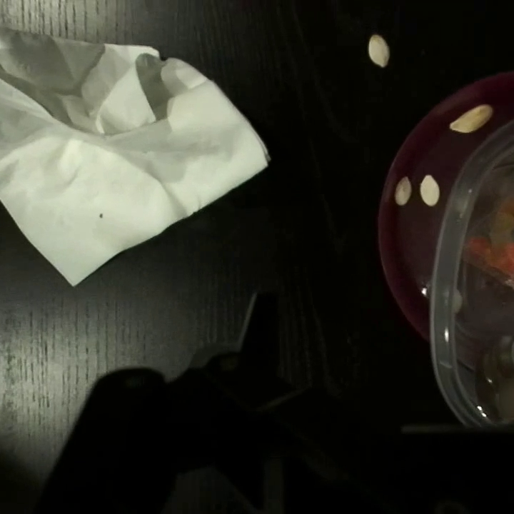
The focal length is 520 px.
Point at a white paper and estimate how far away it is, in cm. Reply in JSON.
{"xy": [106, 141], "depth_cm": 28.0}
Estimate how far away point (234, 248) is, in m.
0.33
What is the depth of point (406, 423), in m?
0.35
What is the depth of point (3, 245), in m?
0.33
